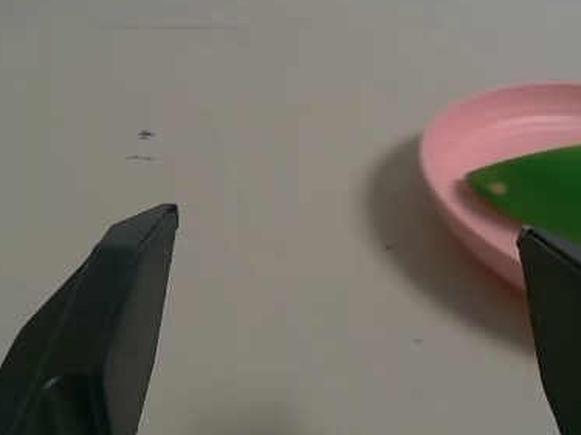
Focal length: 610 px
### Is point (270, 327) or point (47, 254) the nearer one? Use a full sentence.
Of point (270, 327) and point (47, 254), nearest the camera position is point (270, 327).

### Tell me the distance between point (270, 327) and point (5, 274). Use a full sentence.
The distance of point (270, 327) from point (5, 274) is about 10.7cm.

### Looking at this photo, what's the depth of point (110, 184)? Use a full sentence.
The camera depth at point (110, 184) is 28.4cm.

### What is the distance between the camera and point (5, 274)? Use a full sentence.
Point (5, 274) is at a depth of 23.5cm.

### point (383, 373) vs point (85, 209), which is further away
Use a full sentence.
Of the two, point (383, 373) and point (85, 209), the farther is point (85, 209).

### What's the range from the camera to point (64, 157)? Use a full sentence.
Point (64, 157) sits 30.4cm from the camera.

